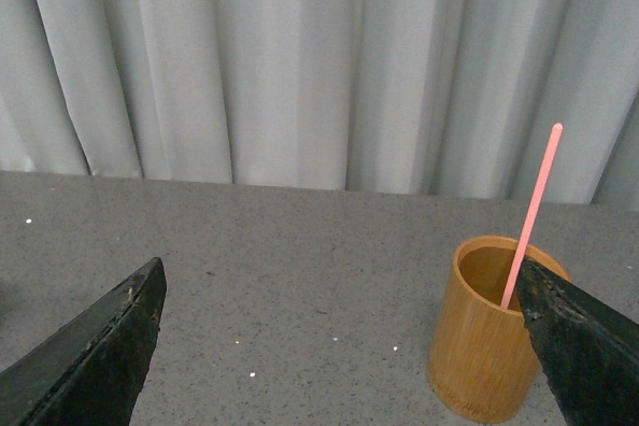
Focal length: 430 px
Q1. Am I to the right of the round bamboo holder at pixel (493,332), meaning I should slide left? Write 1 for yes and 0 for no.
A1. 0

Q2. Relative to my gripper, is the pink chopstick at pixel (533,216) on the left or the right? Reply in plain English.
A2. Relative to the end effector, the pink chopstick at pixel (533,216) falls on the right.

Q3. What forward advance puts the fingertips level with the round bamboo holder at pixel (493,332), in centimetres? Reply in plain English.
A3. Ignoring sideways offset, the round bamboo holder at pixel (493,332) is ahead of the fingertips along the tool axis by 12.1 cm.

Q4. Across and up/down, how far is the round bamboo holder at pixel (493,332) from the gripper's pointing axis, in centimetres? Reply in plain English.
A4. Aligning the claw with the round bamboo holder at pixel (493,332) in the gripper's frame takes 12.5 cm to the right and 17.0 cm down.

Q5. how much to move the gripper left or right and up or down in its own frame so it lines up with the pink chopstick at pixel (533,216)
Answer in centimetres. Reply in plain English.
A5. The sideways and vertical offset from the gripper's axis to the pink chopstick at pixel (533,216) is 17.0 cm to the right and 12.0 cm down.

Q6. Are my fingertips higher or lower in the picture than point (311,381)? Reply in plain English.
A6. In the picture, the fingertips appear higher than point (311,381).

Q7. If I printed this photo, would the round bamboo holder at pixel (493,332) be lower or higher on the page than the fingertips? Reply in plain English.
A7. In the photo, the round bamboo holder at pixel (493,332) appears lower than the fingertips.

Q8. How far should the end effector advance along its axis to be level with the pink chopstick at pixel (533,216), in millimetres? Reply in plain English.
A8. The pink chopstick at pixel (533,216) lies ahead of the gripper tips, along the gripper axis, by 187 mm.

